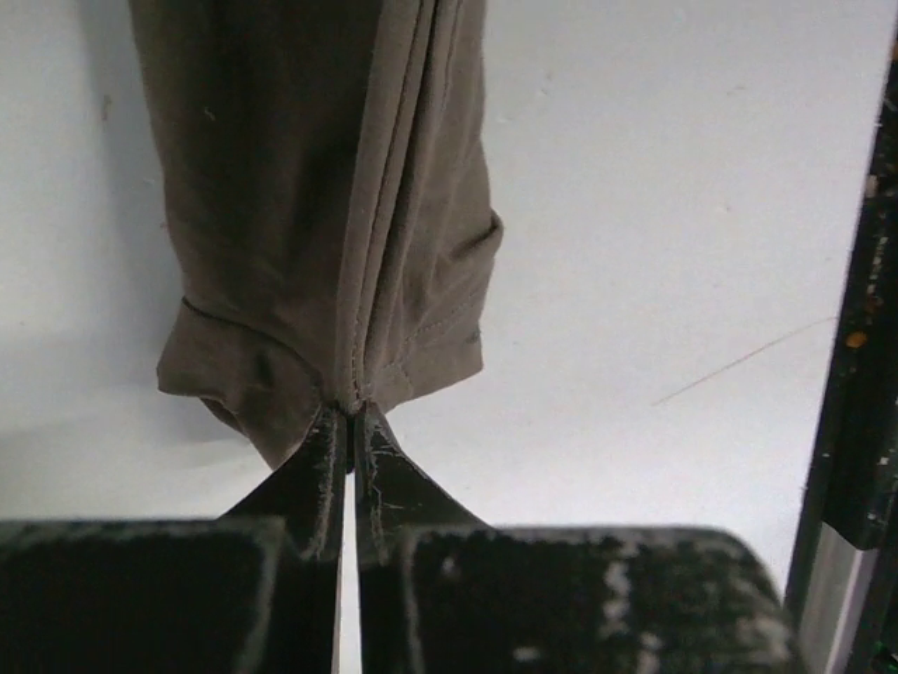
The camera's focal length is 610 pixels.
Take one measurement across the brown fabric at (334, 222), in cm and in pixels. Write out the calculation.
True size ≈ 9.9 cm
Edge pixels: (171, 234), (490, 211)
Size in the image = sqrt((490 - 171)^2 + (234 - 211)^2) = 320 px
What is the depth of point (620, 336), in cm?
22.2
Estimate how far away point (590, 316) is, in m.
0.22
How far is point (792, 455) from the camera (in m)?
0.25
